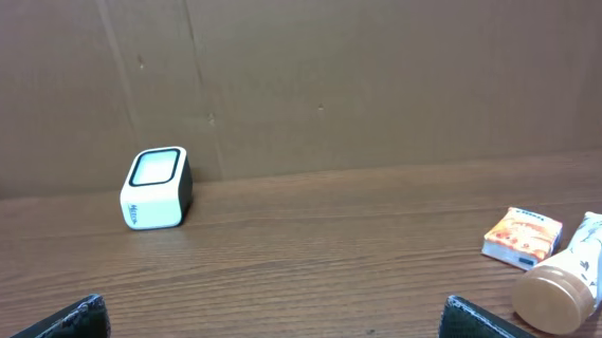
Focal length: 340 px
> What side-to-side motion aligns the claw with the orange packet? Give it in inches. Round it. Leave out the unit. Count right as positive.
+10
